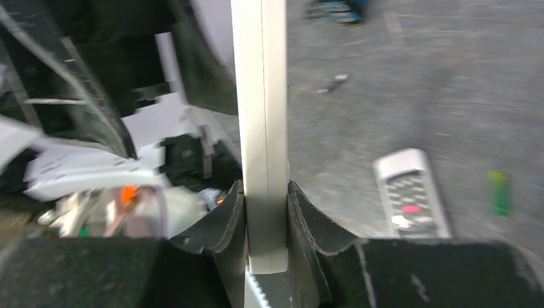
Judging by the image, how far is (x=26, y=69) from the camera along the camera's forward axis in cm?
14.7

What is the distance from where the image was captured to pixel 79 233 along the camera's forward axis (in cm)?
121.1

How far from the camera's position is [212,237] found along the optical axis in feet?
0.247

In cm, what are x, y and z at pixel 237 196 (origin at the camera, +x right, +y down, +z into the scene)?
(-1.4, 1.7, 11.7)

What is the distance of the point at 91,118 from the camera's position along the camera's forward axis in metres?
0.138

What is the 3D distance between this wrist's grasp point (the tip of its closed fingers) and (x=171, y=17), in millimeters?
140

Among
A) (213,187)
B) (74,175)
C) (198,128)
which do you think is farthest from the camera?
(198,128)

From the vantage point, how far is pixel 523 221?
0.826ft

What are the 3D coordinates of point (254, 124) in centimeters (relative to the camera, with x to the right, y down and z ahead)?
(-0.6, -1.2, 10.9)

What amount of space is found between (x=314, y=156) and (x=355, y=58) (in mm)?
163

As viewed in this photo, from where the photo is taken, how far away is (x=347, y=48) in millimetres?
440

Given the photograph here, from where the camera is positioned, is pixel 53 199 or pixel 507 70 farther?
pixel 53 199

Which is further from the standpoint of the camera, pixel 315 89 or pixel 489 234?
pixel 315 89

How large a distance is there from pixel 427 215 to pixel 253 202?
249 mm

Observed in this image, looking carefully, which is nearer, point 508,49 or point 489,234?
point 489,234

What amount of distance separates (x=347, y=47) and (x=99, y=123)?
401 millimetres

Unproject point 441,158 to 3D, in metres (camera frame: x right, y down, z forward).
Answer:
(0.193, 0.004, 0.310)

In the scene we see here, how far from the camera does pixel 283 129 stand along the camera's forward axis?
11.1 centimetres

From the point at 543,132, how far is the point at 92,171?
550 millimetres

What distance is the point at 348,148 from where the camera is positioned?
39.6 cm

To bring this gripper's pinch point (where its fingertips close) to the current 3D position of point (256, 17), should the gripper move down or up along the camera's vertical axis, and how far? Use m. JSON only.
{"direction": "up", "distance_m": 0.065}

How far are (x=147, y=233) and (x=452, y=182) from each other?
70.7 cm

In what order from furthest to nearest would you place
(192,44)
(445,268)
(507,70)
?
(507,70) → (192,44) → (445,268)

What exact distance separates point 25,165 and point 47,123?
34.9cm

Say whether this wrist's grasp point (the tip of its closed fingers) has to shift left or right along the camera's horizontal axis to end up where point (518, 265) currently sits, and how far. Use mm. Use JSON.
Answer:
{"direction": "right", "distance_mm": 30}

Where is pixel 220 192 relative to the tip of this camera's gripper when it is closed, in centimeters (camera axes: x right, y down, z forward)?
(-10.3, 6.1, 43.0)

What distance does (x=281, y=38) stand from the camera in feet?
0.328
